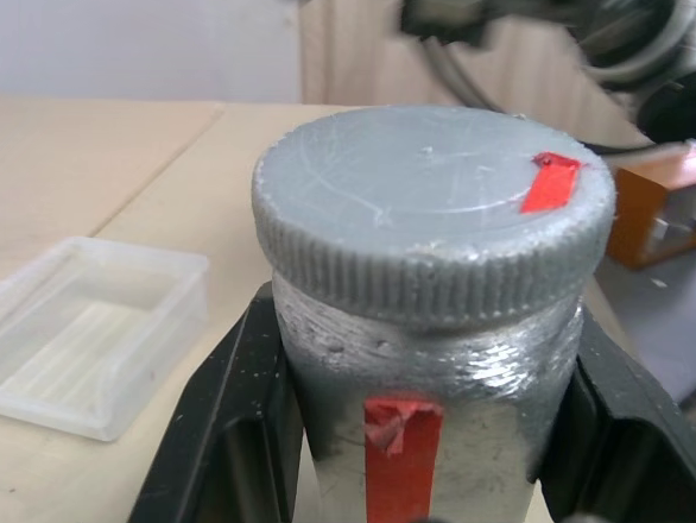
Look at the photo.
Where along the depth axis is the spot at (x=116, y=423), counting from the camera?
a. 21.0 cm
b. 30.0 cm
a.
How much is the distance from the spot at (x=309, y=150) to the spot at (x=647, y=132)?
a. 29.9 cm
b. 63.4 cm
a.
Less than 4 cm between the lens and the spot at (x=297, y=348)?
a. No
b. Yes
a.
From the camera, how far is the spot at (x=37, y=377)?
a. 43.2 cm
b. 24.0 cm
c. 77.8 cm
b.
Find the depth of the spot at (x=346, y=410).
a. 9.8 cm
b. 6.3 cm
b.
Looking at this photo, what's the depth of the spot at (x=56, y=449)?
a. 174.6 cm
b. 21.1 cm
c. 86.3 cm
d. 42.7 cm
b.
